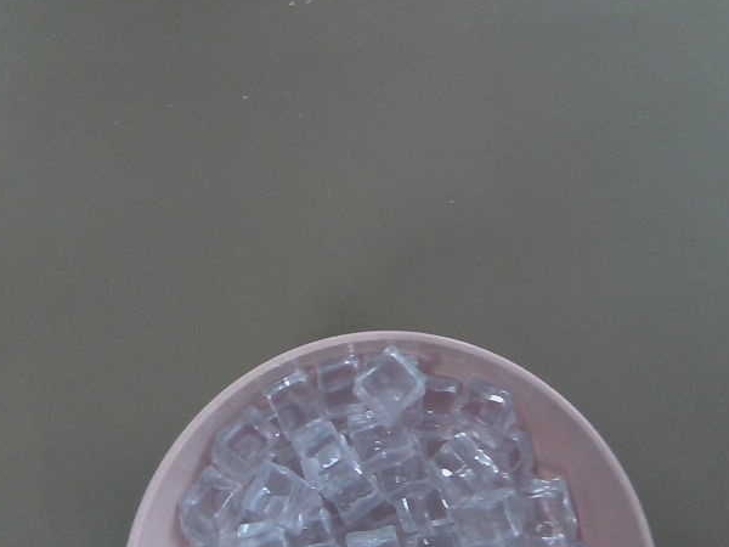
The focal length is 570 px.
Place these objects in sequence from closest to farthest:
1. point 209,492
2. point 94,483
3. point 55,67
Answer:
point 209,492 < point 94,483 < point 55,67

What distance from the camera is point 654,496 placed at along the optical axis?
0.308 m

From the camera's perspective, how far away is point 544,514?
0.256m

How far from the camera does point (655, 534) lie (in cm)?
30.5

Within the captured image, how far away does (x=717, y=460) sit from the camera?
0.312 meters

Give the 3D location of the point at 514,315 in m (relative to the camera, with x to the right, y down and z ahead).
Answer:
(0.083, 0.023, 0.315)

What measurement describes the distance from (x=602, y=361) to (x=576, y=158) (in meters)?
0.116

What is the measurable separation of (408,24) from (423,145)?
0.073 m

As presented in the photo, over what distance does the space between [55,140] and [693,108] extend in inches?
14.50

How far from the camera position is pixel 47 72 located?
0.319 meters

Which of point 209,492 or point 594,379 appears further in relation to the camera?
point 594,379

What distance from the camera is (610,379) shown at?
31.4cm

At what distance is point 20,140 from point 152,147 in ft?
0.243

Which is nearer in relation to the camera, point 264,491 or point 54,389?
point 264,491

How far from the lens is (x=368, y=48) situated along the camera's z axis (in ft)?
1.078

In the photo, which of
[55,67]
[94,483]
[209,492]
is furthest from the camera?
[55,67]

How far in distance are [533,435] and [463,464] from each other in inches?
1.37

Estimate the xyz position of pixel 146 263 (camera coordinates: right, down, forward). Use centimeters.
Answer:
(-12.0, -0.6, 30.9)

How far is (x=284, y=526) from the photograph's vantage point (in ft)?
0.801

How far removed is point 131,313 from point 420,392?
0.536 ft

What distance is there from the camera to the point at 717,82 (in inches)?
13.23

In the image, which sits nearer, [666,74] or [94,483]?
[94,483]

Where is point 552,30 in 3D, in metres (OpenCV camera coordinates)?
(0.111, -0.144, 0.335)
